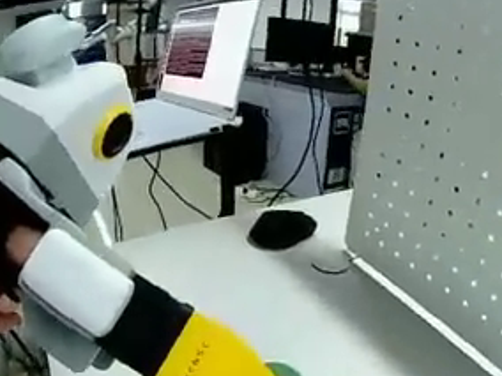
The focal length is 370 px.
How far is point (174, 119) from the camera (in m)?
0.684
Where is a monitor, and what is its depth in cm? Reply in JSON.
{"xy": [211, 34], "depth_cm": 66.8}
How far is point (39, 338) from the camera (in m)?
0.107
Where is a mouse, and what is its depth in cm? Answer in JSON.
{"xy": [278, 230], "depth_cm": 52.6}
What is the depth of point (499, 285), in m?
0.297
